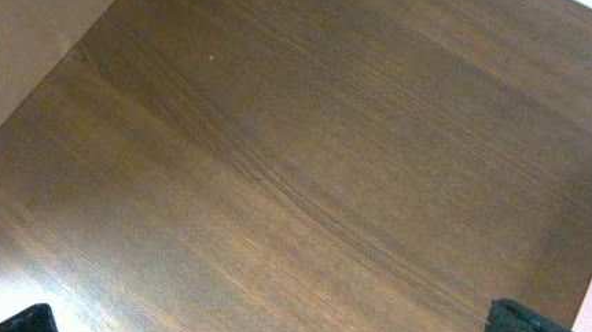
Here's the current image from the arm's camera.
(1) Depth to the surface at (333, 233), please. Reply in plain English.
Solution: Roughly 501 mm.
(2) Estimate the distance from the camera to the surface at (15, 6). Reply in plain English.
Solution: The surface at (15, 6) sits about 483 mm away.
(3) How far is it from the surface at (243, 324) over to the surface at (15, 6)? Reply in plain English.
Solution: Around 434 mm.
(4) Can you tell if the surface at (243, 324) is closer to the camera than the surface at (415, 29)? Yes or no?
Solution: yes
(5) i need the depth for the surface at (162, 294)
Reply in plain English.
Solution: Its depth is about 489 mm.
